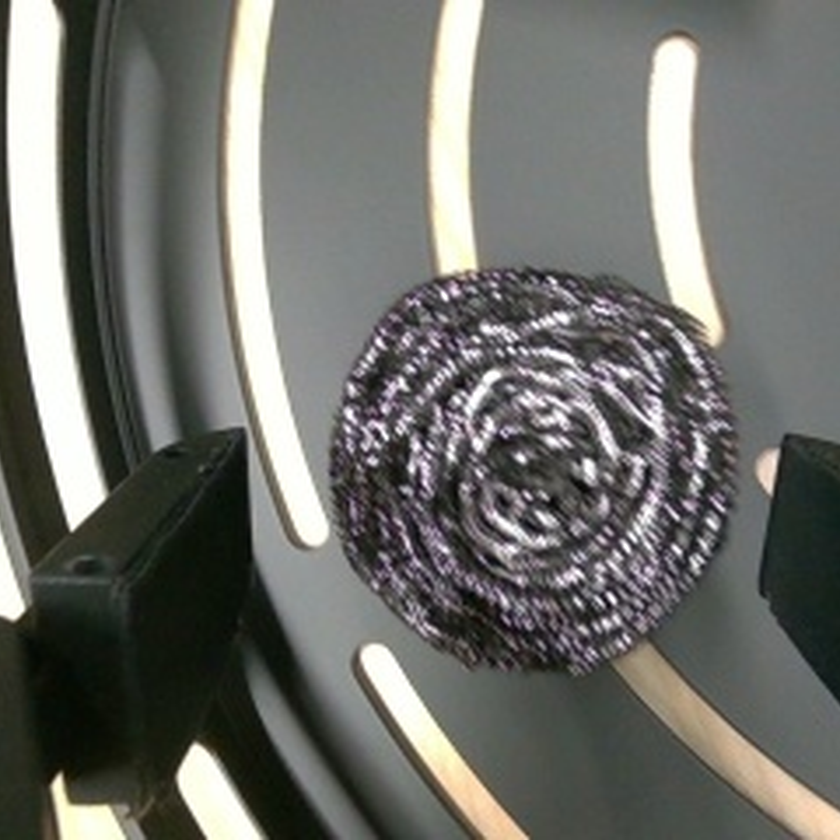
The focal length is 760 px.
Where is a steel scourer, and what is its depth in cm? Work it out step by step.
Location: (533, 463)
Endpoints: (329, 460), (734, 480)
Apparent size = √((734 - 329)² + (480 - 460)²) = 405 px
Real size ≈ 5.7 cm
Depth = focal length × real size / apparent size = 760 × 5.7 / 405 = 10.7 cm
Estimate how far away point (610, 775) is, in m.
0.14
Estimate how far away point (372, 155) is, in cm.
14.3
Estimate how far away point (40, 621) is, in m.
0.06
